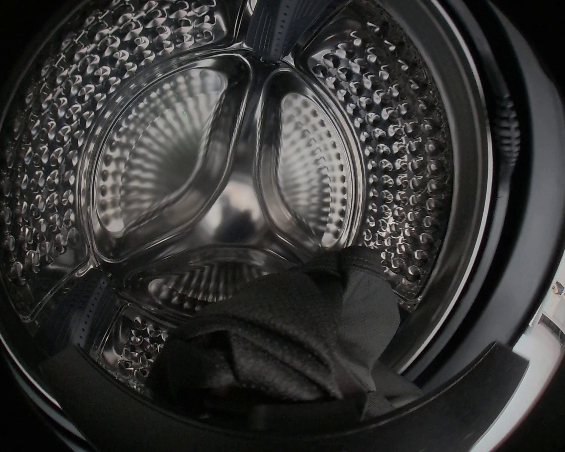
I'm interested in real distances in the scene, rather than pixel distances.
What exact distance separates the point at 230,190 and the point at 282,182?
7.6 cm

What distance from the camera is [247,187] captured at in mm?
192

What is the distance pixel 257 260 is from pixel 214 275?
3.20 inches

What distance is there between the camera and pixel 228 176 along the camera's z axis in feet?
0.589

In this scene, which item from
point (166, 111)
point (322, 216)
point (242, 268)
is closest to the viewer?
point (166, 111)

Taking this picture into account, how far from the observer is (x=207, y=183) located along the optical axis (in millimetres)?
173

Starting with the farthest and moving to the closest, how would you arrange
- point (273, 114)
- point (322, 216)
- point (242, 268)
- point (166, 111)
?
point (322, 216)
point (242, 268)
point (273, 114)
point (166, 111)

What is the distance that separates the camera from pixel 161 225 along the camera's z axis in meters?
0.172

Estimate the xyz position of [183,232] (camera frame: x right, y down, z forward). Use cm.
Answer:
(-13.2, 0.9, 18.2)

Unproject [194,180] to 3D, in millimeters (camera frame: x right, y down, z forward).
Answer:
(-107, -56, 169)

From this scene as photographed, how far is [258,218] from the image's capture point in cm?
20.8

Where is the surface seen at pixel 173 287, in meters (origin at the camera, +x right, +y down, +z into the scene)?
(-0.188, 0.106, 0.219)

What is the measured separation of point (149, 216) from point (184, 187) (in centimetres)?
6.8

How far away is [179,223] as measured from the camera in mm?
176

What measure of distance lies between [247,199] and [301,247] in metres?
0.121

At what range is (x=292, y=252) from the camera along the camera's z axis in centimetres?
24.8

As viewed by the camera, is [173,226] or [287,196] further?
[287,196]

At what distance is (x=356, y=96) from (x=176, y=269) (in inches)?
15.32

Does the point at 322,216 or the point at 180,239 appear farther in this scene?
the point at 322,216

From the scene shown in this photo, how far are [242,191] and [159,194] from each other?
11.0cm

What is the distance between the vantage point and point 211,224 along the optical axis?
0.622ft

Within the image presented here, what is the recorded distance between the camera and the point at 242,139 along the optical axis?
180mm

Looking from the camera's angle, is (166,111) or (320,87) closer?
(166,111)
